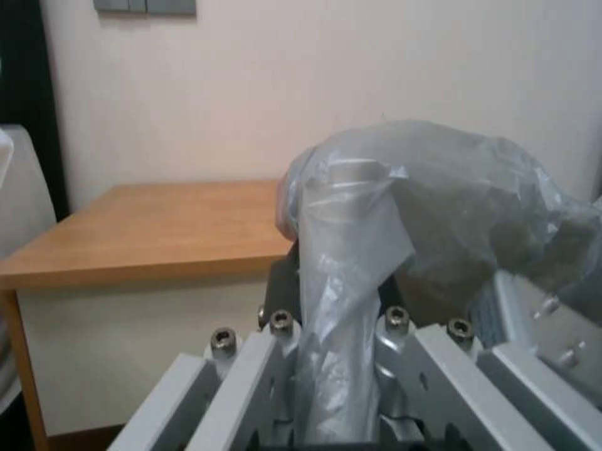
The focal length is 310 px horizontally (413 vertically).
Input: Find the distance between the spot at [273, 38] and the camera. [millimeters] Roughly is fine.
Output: 616 millimetres
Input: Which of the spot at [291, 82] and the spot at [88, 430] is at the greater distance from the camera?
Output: the spot at [291, 82]
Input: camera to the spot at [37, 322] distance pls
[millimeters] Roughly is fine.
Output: 330 millimetres
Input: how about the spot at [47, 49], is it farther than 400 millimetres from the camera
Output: yep
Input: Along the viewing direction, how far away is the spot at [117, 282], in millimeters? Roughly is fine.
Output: 335 millimetres
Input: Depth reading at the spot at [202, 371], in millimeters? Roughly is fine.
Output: 85 millimetres
